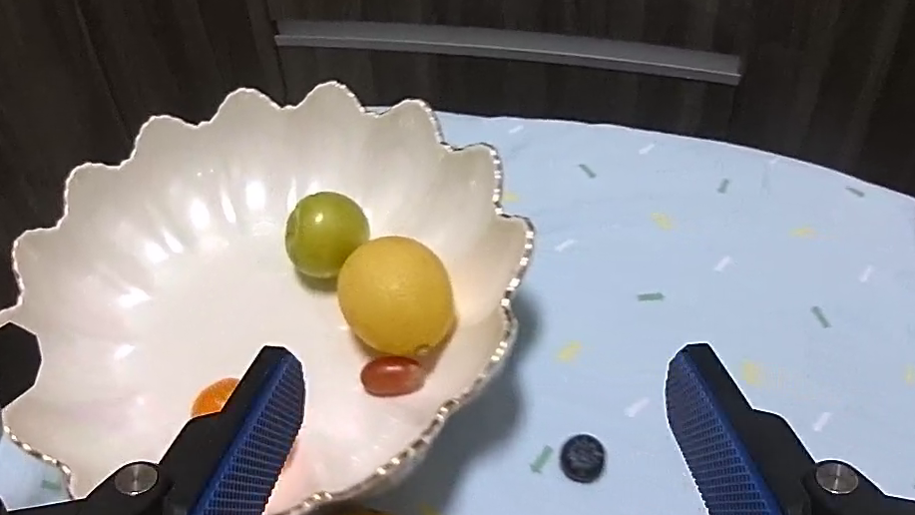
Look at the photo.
[request] To get the blueberry over to the white scalloped bowl near (156, 300), would it have to go right or left in the image?
[reply] left
[request] Answer right or left: where is the white scalloped bowl near (156, 300) relative to the yellow lemon in the photo?
[reply] left
[request] is the yellow lemon less than 4 inches across
Return a boolean.
[reply] true
[request] Moving the white scalloped bowl near (156, 300) horizontally to reach the green fruit near (326, 233): right or left?
[reply] right
[request] To get to the blueberry, what vertical direction in the photo does the yellow lemon need to move in?
[reply] down
[request] In this photo, would you say the small red tomato near (393, 376) is down or up from the yellow lemon?
[reply] down
